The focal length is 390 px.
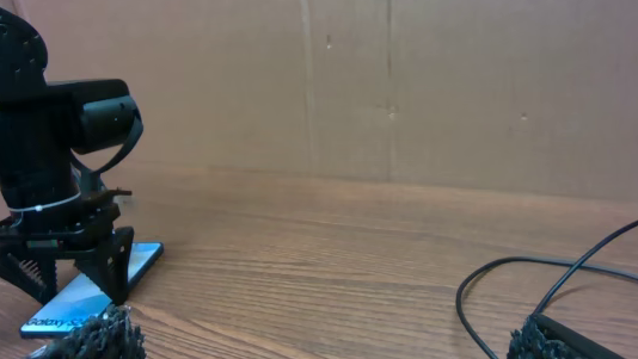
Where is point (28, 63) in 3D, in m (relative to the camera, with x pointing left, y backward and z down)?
(0.230, -0.315, -0.092)

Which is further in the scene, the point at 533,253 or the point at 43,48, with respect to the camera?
the point at 533,253

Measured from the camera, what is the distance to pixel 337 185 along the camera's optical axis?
0.654 meters

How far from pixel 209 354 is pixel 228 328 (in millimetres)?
32

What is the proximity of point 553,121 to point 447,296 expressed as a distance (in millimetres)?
309

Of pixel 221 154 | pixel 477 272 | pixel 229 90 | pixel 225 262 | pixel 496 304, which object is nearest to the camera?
pixel 496 304

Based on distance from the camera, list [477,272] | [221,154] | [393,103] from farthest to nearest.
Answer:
[221,154]
[393,103]
[477,272]

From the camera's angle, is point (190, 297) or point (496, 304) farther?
point (190, 297)

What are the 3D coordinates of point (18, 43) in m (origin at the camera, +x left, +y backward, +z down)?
(0.232, -0.309, -0.105)

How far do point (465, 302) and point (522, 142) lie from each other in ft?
0.946

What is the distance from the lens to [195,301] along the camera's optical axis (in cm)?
40.7

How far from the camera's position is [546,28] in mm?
483

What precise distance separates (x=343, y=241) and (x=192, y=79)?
449mm

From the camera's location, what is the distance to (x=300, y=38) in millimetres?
623

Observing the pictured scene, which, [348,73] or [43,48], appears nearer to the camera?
[43,48]

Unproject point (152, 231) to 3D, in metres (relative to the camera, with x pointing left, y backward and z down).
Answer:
(0.237, -0.558, 0.075)

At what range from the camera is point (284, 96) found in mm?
670

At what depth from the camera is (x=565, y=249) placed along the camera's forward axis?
42.6cm

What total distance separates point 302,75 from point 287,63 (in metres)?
0.033

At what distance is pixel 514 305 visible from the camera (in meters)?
0.353

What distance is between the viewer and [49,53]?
0.862 metres

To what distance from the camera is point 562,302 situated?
35.2 cm

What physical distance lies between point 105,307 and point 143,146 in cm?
52.6
